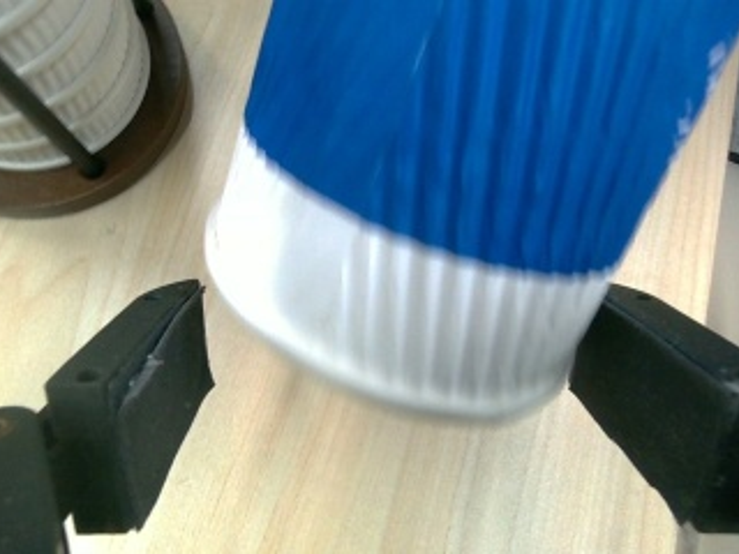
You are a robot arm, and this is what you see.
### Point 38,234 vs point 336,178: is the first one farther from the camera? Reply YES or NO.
YES

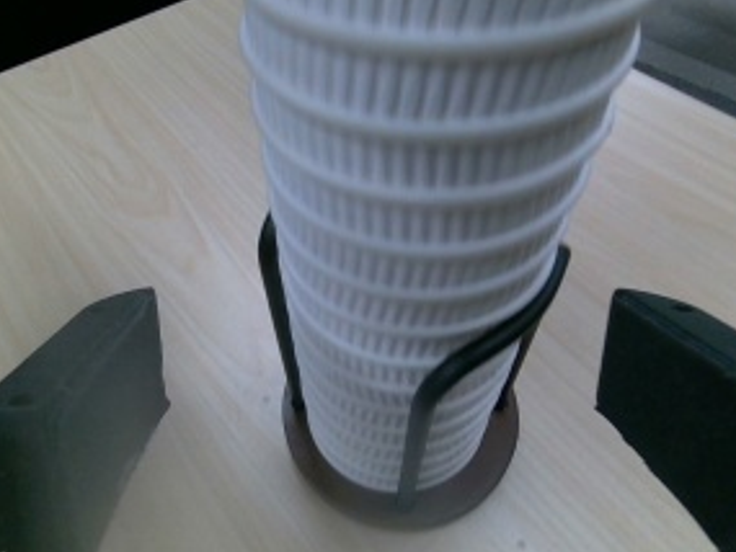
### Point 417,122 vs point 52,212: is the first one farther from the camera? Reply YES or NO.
NO

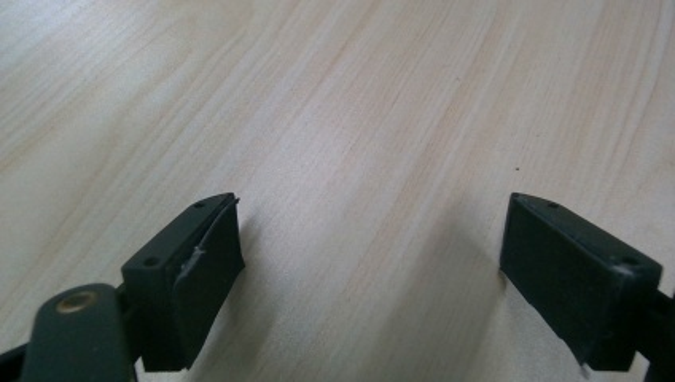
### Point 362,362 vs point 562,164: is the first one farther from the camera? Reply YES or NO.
NO

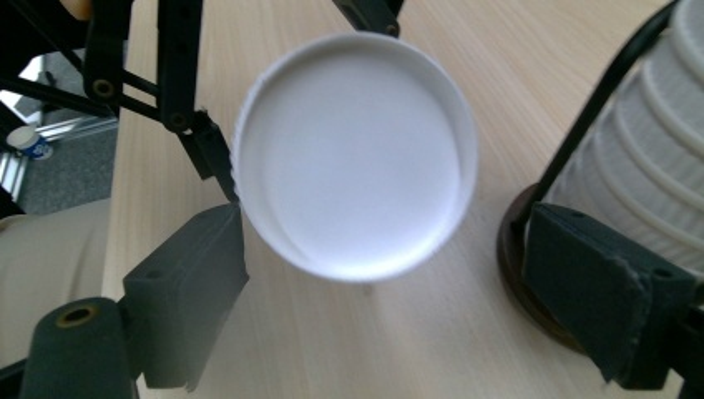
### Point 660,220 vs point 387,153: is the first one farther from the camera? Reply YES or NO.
YES

